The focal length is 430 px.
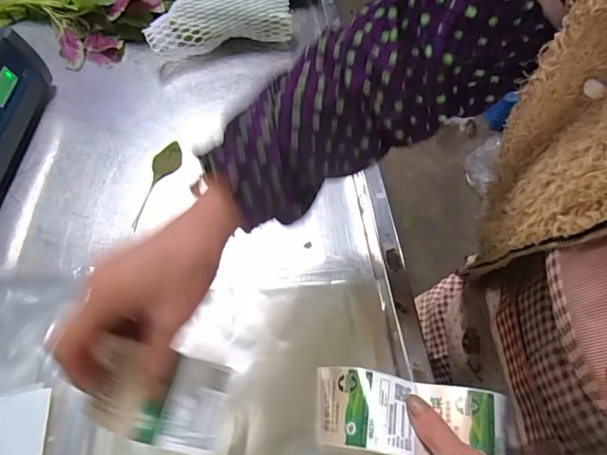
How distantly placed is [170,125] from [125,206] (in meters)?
0.135

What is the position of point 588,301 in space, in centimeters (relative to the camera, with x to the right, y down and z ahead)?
(15.5, 4.0, 24.1)

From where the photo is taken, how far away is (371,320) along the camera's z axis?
1.435 feet

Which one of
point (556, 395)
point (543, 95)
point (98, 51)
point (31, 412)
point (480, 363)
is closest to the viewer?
point (543, 95)

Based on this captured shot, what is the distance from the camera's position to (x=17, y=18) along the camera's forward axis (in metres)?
0.690

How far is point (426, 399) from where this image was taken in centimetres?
34.9

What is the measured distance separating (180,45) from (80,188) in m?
0.259

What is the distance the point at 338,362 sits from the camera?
0.425 m

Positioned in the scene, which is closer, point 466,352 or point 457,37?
point 457,37

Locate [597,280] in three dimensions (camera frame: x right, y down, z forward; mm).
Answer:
(156, 27, 235)

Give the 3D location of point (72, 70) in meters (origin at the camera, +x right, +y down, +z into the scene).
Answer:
(-0.358, -0.243, 0.636)

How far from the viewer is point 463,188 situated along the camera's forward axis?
1.400 metres

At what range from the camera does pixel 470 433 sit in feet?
1.066

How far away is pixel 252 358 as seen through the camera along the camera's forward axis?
1.385ft

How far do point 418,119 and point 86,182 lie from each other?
41.9 cm

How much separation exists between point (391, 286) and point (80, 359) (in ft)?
0.937

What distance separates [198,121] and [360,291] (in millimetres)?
324

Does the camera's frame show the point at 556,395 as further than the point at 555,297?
Yes

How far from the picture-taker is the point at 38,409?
385 mm

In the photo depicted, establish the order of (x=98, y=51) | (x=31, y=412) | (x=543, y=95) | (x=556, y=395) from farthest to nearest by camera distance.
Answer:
(x=98, y=51)
(x=31, y=412)
(x=556, y=395)
(x=543, y=95)

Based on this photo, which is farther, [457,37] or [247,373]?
[247,373]

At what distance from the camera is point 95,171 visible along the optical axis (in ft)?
1.760

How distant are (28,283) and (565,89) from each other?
1.689 ft
